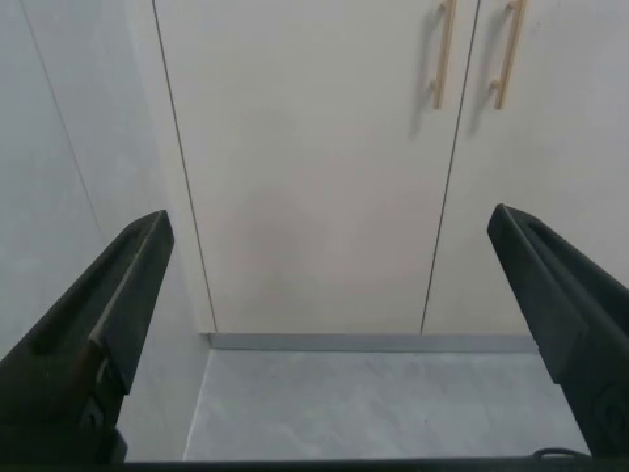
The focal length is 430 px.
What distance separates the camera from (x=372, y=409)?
79.7cm

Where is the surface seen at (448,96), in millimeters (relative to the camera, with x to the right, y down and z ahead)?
(175, -183, 570)

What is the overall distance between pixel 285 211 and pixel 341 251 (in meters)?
0.118

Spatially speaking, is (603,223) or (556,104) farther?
(603,223)

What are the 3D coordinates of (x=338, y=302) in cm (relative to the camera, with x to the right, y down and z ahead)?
(4.2, 11.9, 76.9)

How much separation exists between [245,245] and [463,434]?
0.508 metres

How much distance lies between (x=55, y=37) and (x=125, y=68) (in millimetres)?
118

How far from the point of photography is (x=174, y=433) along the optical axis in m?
0.674

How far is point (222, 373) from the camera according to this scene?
85.6 centimetres

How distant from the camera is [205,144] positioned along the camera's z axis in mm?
602

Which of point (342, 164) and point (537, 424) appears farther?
point (537, 424)

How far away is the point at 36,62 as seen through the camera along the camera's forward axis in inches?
14.63

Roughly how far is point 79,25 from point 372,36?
327 millimetres

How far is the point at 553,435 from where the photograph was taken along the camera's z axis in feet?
2.504

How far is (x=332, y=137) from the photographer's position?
1.959 ft

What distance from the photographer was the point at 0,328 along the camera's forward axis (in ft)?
1.077

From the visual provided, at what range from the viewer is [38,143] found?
1.236 feet

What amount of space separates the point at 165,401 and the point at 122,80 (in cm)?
46.5

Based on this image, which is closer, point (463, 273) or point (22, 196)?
point (22, 196)

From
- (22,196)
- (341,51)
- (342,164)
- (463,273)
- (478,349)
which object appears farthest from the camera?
(478,349)

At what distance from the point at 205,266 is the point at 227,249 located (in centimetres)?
5.3

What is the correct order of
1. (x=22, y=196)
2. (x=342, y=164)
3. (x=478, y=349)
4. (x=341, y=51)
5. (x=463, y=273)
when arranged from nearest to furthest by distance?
(x=22, y=196)
(x=341, y=51)
(x=342, y=164)
(x=463, y=273)
(x=478, y=349)

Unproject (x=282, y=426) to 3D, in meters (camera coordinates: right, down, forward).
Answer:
(-0.059, 0.343, 0.762)
